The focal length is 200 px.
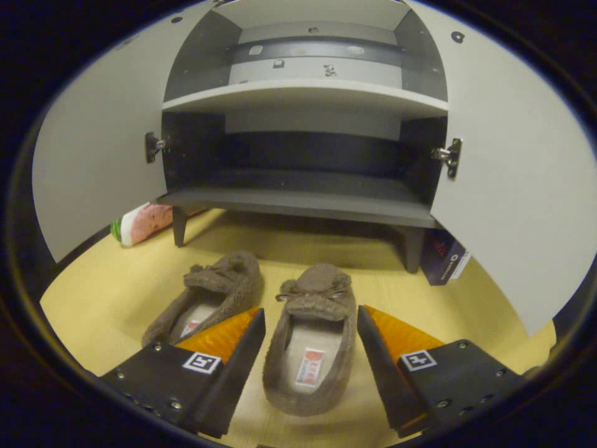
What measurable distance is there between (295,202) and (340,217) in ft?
0.223

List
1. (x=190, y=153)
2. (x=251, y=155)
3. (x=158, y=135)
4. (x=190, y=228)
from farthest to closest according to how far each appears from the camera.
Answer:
(x=251, y=155) > (x=190, y=228) > (x=190, y=153) > (x=158, y=135)

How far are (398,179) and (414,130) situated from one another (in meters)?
0.156

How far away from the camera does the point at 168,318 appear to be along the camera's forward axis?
0.548 feet

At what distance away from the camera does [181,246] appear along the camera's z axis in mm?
367

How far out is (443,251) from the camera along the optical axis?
248 millimetres

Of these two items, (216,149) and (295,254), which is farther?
(216,149)

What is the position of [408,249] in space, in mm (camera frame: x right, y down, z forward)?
(185, 49, 295)

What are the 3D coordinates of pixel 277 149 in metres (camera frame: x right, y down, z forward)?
(-0.062, -0.236, 0.515)

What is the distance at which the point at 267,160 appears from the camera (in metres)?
0.534

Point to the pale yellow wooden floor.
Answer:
[97, 292]

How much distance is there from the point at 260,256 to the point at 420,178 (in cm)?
35.0

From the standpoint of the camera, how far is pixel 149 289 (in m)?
0.251

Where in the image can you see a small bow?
[314, 292]

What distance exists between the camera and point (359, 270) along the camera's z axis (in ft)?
1.055

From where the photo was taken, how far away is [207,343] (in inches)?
3.34

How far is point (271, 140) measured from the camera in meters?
0.505

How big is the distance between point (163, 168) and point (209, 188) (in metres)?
0.104

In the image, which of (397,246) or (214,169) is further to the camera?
(214,169)
